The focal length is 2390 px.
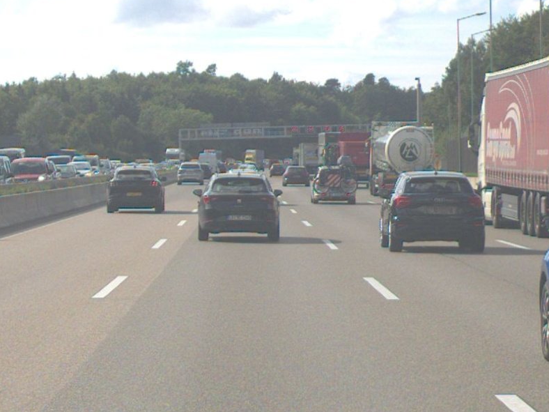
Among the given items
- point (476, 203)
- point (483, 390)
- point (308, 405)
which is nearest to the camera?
point (308, 405)

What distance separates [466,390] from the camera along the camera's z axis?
16615 mm

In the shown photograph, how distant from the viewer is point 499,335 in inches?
869

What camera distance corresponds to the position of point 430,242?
4305 cm

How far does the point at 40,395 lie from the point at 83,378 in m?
1.46

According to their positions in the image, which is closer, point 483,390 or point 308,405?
point 308,405

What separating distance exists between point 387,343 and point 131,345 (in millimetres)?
2291

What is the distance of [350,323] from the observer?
23772 millimetres

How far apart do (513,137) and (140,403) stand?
4865 centimetres

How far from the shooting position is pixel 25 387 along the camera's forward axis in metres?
16.7

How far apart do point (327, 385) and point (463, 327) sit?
627cm

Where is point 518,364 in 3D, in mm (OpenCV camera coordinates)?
(1912, 1239, 18700)

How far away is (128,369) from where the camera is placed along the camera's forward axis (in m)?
18.2

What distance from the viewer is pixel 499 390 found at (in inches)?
653

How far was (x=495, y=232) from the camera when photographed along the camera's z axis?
1678 inches

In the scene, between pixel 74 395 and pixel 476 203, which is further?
pixel 476 203

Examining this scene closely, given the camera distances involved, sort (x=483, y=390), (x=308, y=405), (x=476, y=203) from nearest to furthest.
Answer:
(x=308, y=405) < (x=483, y=390) < (x=476, y=203)

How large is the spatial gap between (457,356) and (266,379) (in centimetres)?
265

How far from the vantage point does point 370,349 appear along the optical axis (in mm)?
20138

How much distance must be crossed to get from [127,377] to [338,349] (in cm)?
300

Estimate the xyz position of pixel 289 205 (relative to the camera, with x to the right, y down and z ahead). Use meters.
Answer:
(0.30, -0.02, 48.98)

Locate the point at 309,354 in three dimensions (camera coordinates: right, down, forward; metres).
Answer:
(0.29, 1.21, 19.63)
